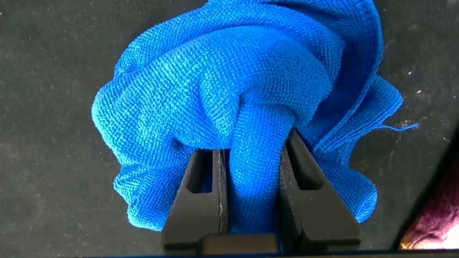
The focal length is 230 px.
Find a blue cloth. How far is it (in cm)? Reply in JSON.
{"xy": [237, 93], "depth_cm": 7.7}
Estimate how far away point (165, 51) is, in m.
0.092
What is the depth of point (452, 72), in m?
0.110
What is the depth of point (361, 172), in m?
0.136
